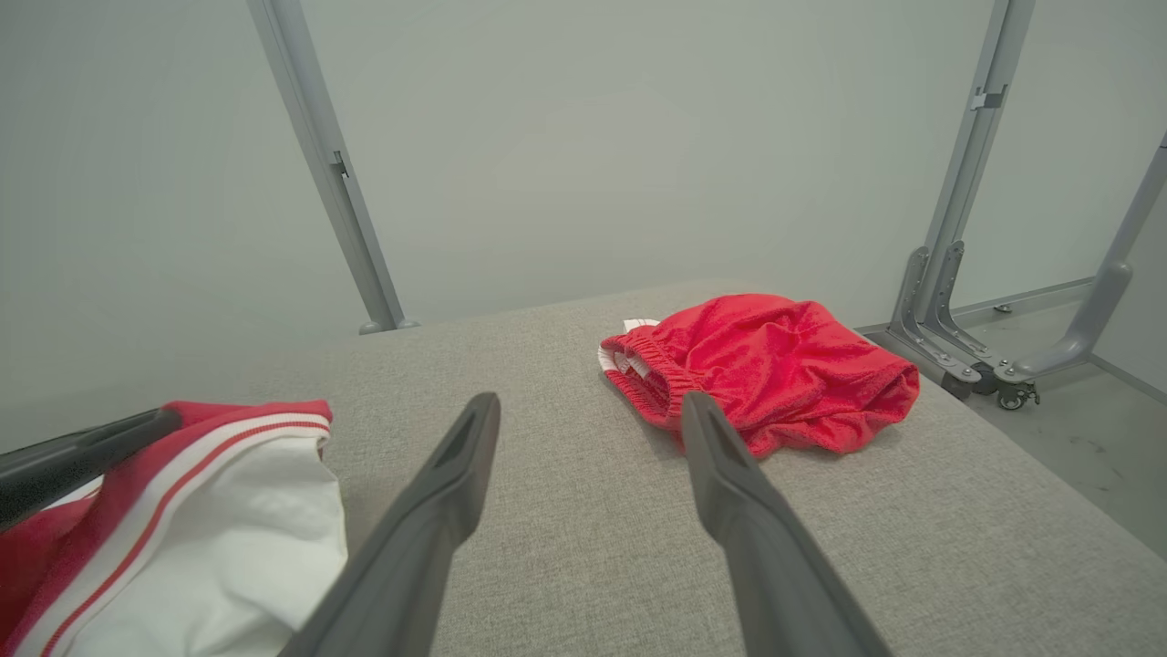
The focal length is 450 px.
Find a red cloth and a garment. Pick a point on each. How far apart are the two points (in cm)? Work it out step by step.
Red cloth: pixel (808, 386), depth ≈ 25.2 cm
Garment: pixel (180, 562), depth ≈ 17.2 cm
Gap in the image plane ≈ 29.4 cm
Depth gap = 25.2 − 17.2 = 8.0 cm
Total distance = √(gap in the image plane² + depth gap²) = √(29.4² + 8.0²) = 30.5 cm
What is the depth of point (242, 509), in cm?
17.8
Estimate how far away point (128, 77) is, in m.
0.526
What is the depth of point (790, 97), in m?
0.662
